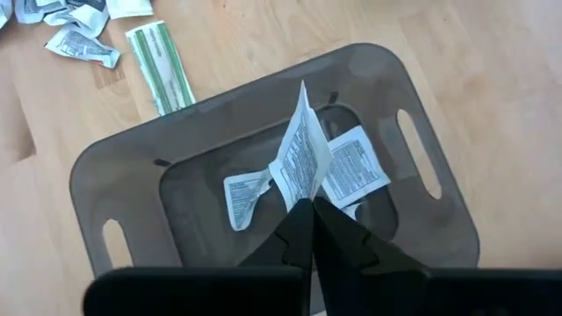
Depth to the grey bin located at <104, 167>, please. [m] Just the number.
0.242
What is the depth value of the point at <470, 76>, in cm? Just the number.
23.5
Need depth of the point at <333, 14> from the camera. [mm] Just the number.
245
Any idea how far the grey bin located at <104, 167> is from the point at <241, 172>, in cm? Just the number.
11.9
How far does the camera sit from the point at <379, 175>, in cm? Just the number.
23.0
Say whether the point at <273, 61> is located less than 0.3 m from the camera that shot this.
Yes
